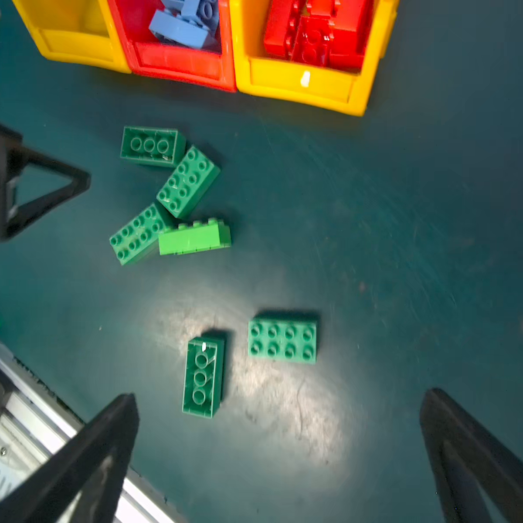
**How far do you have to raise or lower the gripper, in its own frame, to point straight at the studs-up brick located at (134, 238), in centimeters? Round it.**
down: 5 cm

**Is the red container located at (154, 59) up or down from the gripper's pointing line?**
up

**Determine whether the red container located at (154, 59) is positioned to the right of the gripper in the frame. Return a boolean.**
false

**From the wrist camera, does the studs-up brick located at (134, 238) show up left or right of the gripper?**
left

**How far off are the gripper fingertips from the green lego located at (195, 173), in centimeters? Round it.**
approx. 24 cm

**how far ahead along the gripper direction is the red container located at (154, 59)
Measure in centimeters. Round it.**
approx. 28 cm

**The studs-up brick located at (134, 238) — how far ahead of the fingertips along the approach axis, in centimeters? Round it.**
approx. 22 cm

